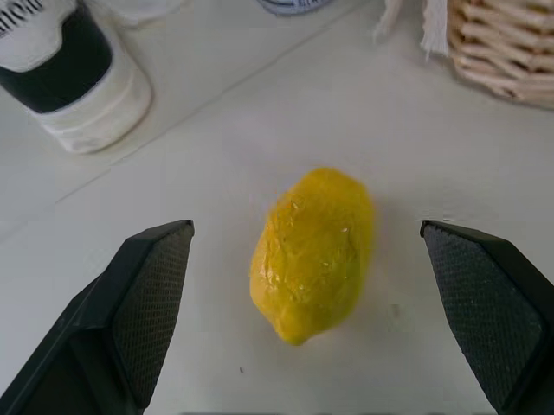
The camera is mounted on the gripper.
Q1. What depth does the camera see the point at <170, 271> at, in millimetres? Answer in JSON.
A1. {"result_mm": 84}

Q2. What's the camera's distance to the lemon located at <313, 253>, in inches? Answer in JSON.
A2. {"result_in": 5.0}

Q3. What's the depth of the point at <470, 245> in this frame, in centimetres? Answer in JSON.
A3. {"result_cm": 7.9}

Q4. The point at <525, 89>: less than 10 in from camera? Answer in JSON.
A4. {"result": true}

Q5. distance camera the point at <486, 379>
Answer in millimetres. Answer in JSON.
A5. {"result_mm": 73}

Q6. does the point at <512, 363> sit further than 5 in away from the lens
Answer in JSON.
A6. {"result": false}

